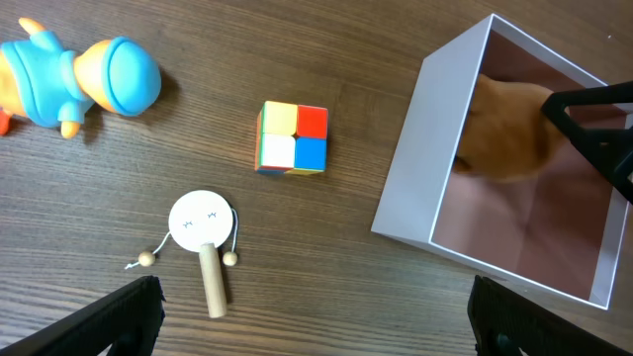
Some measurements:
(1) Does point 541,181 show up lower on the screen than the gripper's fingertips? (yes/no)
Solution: No.
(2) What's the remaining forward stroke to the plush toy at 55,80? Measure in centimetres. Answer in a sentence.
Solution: The along-axis distance from the fingertips to the plush toy at 55,80 works out to 15.0 cm.
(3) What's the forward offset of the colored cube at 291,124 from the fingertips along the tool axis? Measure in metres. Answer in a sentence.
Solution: Along the gripper's pointing direction, the colored cube at 291,124 lies ahead of the fingertips by 0.167 m.
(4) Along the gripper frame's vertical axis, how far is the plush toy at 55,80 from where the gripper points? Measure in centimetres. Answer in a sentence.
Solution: The up/down move of the end effector in its own frame that lines it up with the plush toy at 55,80 is 3.7 cm up.
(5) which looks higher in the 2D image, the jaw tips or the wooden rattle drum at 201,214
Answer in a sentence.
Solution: In the 2D image, the wooden rattle drum at 201,214 appears higher than the jaw tips.
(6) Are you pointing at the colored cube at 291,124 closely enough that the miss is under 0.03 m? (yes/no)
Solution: yes
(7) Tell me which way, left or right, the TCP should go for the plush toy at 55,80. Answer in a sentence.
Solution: Aligning the TCP with the plush toy at 55,80 requires a shift to the left.
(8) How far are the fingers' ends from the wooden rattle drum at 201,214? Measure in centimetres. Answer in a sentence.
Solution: Measured from the fingertips, the wooden rattle drum at 201,214 is 19.1 cm away.
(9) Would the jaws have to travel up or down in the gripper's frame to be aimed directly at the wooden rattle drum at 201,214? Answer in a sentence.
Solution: In gripper coordinates, the vertical direction toward the wooden rattle drum at 201,214 is down.
